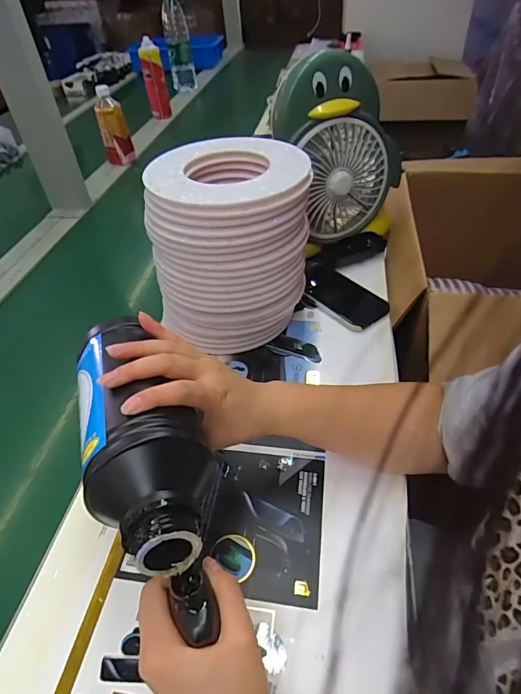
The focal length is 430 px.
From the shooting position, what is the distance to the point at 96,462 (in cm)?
28.0

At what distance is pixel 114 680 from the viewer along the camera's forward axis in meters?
0.34

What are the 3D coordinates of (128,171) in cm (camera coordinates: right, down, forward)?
(-35.1, -46.9, 113.1)

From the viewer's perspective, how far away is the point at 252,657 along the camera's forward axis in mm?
276

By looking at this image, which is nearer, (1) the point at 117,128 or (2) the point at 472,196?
(2) the point at 472,196

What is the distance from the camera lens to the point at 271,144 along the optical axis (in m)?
0.54

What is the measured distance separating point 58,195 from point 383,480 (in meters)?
0.88

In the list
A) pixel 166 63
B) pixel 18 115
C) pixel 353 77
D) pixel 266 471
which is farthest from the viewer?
pixel 166 63

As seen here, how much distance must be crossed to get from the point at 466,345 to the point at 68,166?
85.6cm

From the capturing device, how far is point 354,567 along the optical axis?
39.5cm

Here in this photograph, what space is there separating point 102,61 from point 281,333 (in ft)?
6.98

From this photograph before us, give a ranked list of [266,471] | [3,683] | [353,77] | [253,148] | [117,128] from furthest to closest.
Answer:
[117,128]
[353,77]
[253,148]
[266,471]
[3,683]

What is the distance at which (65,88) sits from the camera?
5.648 ft

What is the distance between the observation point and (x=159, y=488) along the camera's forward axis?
267mm

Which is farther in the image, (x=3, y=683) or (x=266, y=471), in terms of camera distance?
(x=266, y=471)

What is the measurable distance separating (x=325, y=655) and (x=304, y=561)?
0.235ft

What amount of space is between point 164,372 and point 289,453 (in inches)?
8.34

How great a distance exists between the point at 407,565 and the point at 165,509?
255mm

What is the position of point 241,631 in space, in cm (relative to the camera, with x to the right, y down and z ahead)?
(-1.2, 18.4, 28.2)

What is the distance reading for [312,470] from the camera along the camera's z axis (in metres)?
0.46

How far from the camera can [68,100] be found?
1771 millimetres

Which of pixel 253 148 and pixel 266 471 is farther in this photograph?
pixel 253 148

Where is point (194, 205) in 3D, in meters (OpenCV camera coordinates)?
(-0.069, -0.146, 0.439)
